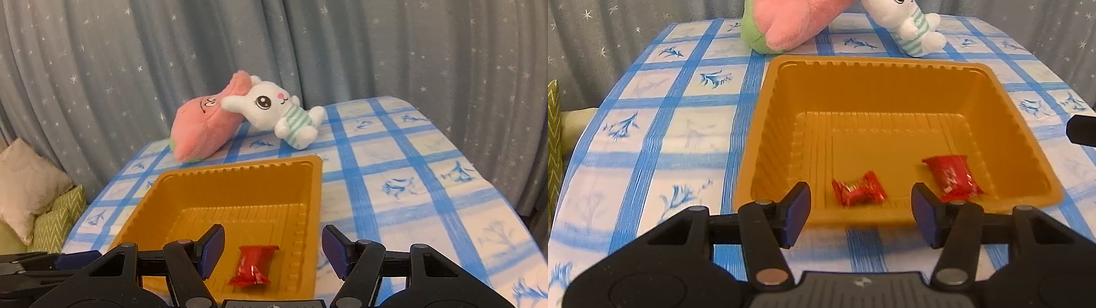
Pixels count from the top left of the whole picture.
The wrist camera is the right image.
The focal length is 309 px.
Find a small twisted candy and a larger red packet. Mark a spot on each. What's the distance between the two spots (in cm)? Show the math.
Small twisted candy: at (858, 193), depth: about 26.8 cm
Larger red packet: at (952, 180), depth: about 27.4 cm
Offset across the image: about 8.8 cm
Depth offset = 27.4 - 26.8 = 0.6 cm
Distance = sqrt(offset across the image^2 + depth offset^2) = sqrt(8.8^2 + 0.6^2) = 8.8 cm
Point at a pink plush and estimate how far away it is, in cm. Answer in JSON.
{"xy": [800, 5], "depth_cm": 42.7}
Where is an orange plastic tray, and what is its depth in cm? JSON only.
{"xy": [879, 63], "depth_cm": 35.1}
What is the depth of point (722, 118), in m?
0.353
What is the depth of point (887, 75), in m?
0.358
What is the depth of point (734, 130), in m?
0.340
